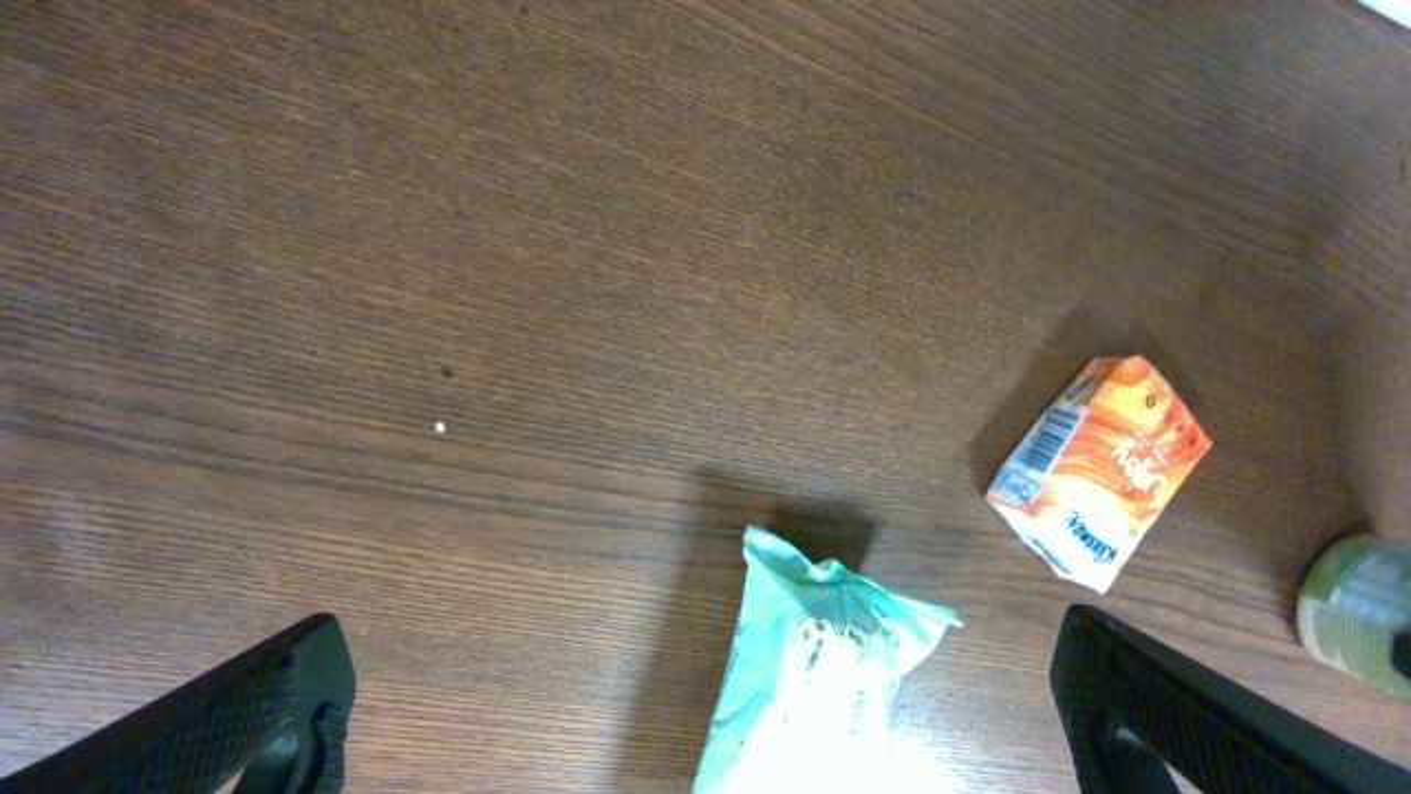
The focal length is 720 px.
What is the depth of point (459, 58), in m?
0.201
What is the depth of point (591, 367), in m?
0.224
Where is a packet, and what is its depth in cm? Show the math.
Pixel: (1105, 459)
Opposite edges: (1036, 552), (1166, 382)
Size in the image = √((1166 - 1036)² + (552 - 382)²) = 214 px
Physical size ≈ 8.0 cm
Distance from the camera = focal length · physical size / size in the image = 720 · 8.0 / 214 = 26.9 cm
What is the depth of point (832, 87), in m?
0.235
